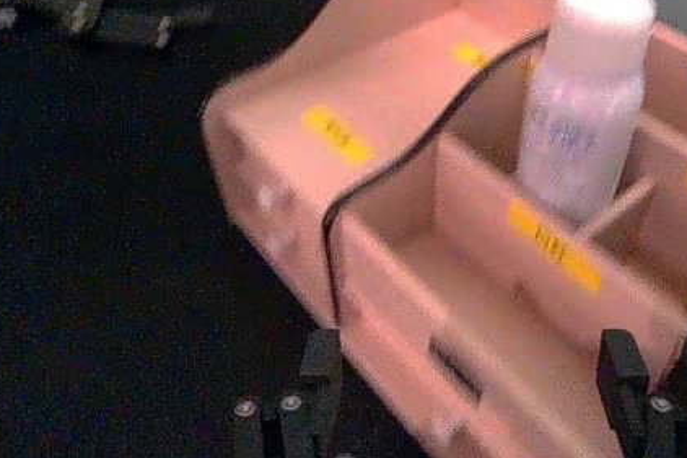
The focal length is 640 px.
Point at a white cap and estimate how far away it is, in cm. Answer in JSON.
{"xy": [604, 8], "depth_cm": 22.0}
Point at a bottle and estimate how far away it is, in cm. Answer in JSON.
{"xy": [586, 85], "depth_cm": 23.3}
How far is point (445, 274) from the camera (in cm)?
31.5
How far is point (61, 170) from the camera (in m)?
0.423
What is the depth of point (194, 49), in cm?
53.4
